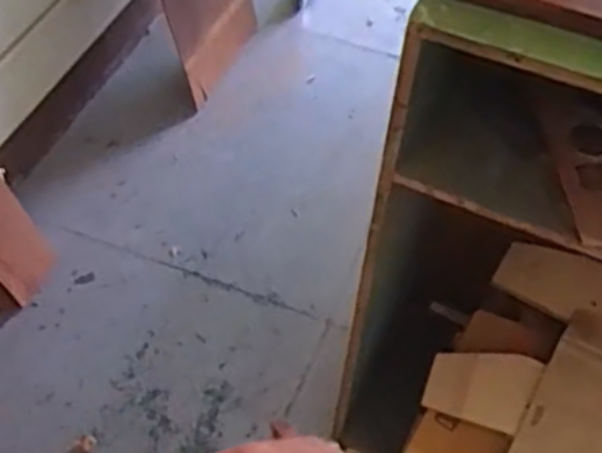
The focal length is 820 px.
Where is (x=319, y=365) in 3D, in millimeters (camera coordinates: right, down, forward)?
(39, 296, 1755)

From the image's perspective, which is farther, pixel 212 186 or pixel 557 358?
pixel 212 186

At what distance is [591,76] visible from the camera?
78.7cm

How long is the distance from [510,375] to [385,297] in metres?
0.28

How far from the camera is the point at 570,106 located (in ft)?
3.28

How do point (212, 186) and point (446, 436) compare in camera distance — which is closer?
point (446, 436)

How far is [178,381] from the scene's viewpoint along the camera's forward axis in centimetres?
172.5

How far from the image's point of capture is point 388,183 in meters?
1.01

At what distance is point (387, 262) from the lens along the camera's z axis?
1.59 metres

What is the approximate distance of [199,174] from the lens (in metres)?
2.12

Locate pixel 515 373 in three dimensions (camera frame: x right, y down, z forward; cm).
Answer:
(38.3, 26.3, 147.6)

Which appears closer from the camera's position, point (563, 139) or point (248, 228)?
point (563, 139)

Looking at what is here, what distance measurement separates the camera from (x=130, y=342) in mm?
1769

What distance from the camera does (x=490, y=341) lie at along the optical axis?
1.59m

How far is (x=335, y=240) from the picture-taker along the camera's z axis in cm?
198.2

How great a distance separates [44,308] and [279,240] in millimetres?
569

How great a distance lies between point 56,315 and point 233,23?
108.3 centimetres

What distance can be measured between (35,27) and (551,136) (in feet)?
4.57

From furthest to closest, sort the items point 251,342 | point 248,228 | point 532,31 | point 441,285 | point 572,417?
point 248,228 > point 251,342 > point 441,285 > point 572,417 > point 532,31

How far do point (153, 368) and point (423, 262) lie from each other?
1.999 feet

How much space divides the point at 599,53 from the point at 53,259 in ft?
4.37

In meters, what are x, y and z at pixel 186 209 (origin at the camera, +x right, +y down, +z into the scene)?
(-0.285, -0.042, 2.049)

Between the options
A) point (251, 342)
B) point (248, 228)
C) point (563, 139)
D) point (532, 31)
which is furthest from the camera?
point (248, 228)
